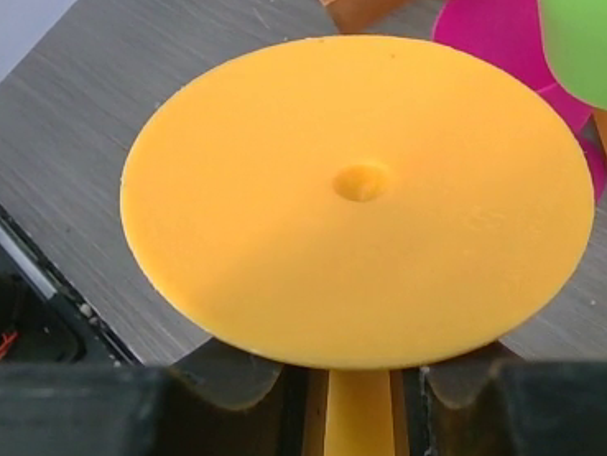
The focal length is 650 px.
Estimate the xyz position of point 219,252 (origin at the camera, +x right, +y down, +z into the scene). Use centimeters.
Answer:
(-1.2, 0.3, 9.4)

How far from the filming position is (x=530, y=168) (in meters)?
0.102

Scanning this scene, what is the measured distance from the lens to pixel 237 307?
0.291 ft

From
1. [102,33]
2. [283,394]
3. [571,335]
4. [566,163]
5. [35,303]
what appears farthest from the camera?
[102,33]

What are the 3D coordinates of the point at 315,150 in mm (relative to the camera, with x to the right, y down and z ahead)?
(2, -13, 108)

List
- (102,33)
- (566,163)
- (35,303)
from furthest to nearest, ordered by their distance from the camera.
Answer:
(102,33) → (35,303) → (566,163)

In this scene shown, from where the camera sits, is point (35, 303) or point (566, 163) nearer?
point (566, 163)

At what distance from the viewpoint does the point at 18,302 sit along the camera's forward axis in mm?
570

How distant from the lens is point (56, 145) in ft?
2.168

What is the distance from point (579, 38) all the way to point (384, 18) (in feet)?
1.122

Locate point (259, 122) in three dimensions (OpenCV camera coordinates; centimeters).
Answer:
(-0.7, -1.8, 11.2)

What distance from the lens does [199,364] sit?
0.083 m

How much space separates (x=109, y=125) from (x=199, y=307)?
0.589 m

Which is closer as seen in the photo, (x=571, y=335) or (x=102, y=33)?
(x=571, y=335)

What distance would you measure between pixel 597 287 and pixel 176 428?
40.3 cm

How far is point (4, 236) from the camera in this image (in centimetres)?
63.0

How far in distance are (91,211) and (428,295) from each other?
556mm

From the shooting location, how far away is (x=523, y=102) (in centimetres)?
11.3

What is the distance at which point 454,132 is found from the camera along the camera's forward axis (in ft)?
0.357

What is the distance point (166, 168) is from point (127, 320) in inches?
18.00

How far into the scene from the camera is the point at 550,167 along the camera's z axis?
102 millimetres

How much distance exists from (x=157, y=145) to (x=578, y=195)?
0.068m

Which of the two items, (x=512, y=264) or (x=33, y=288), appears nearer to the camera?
(x=512, y=264)
